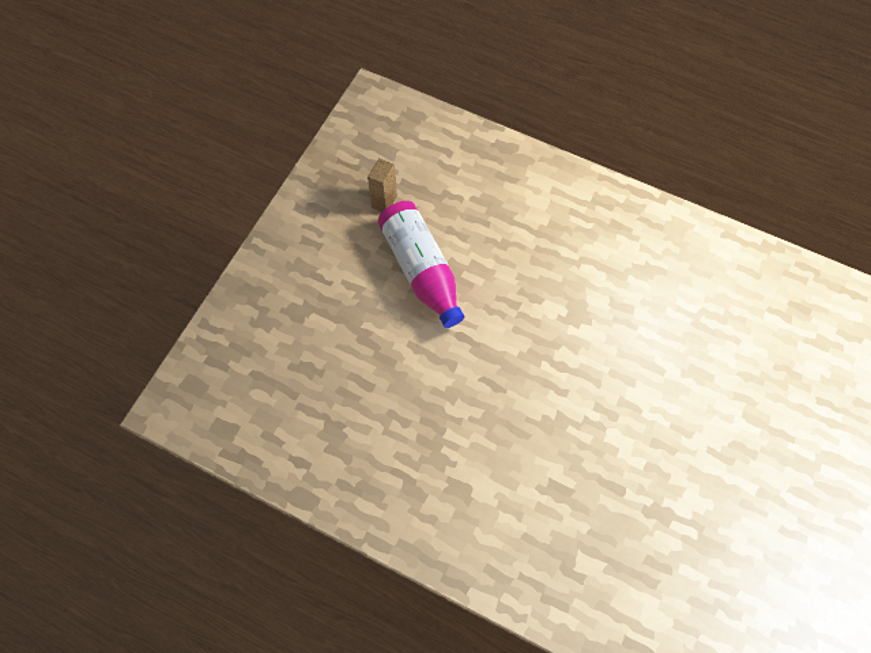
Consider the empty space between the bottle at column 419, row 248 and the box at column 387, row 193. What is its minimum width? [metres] 0.021
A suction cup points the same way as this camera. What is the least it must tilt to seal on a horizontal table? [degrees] 22
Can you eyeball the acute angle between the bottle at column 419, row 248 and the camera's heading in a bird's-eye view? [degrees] 26
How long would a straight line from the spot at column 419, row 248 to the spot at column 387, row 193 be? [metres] 0.101
